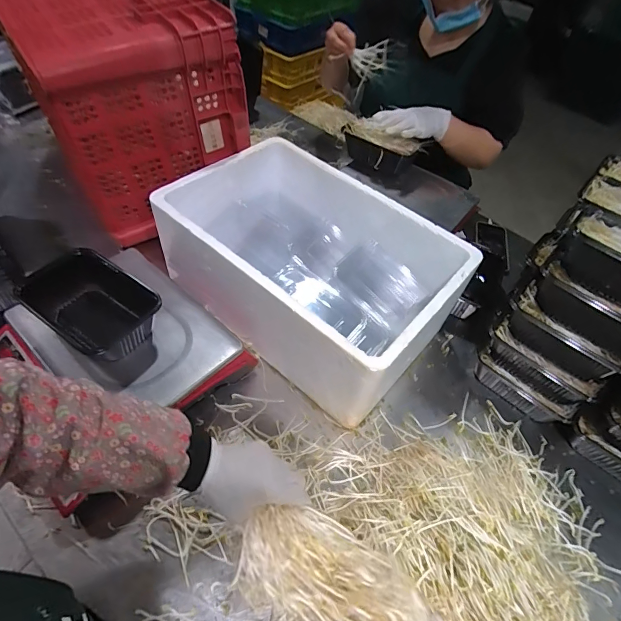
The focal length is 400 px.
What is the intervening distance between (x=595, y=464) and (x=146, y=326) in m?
0.749

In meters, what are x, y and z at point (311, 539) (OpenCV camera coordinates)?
(0.001, 0.233, 0.404)

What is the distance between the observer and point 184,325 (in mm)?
617

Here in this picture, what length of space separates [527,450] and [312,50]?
2.187 meters

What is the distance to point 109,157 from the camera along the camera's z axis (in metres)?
0.705

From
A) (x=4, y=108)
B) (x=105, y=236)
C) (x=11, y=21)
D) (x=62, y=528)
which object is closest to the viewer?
(x=62, y=528)

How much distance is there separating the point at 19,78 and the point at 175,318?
0.862 metres

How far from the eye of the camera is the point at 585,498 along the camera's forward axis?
618 millimetres

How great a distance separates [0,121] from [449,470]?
1.431m

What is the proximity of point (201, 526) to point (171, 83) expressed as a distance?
70.2cm

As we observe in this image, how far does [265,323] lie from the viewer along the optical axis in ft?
2.153

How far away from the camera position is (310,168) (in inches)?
30.66

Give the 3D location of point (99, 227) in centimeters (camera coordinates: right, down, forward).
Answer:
(-43.6, -17.2, 81.9)

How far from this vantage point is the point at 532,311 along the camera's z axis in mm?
603

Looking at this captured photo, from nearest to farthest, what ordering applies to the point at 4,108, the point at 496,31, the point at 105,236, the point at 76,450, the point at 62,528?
the point at 76,450 → the point at 62,528 → the point at 105,236 → the point at 496,31 → the point at 4,108

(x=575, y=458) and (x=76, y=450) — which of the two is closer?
(x=76, y=450)

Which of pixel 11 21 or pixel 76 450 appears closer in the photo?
pixel 76 450

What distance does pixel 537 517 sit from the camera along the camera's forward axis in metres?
0.581

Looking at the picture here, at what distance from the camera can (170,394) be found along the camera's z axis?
0.544 m

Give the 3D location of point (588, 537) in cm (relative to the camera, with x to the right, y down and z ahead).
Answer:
(40.6, 33.1, 57.9)

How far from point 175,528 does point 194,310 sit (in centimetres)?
30.7

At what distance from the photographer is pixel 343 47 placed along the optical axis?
0.868 m

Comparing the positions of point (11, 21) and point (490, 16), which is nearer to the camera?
point (11, 21)
